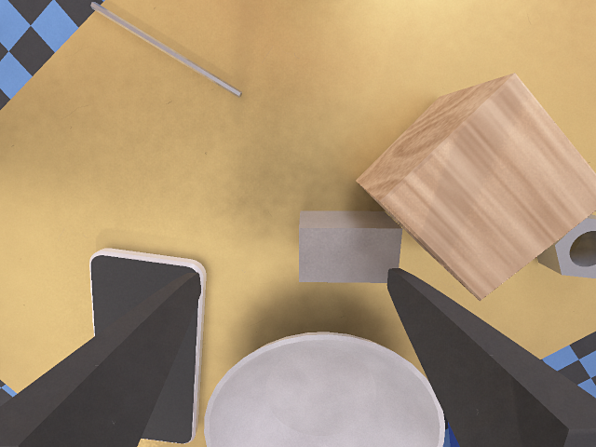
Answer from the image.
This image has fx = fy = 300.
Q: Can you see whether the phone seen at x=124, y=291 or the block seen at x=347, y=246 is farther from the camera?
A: the phone
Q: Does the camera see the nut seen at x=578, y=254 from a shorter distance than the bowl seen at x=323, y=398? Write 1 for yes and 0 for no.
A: 1
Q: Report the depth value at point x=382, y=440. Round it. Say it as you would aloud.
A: twenty centimetres
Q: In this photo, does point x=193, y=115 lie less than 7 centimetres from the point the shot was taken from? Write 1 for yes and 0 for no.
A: 0
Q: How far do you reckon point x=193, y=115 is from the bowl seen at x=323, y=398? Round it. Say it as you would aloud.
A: twenty centimetres
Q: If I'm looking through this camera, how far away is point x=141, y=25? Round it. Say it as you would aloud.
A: fifteen centimetres
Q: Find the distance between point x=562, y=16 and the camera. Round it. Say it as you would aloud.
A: fourteen centimetres
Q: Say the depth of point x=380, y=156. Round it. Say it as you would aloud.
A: sixteen centimetres
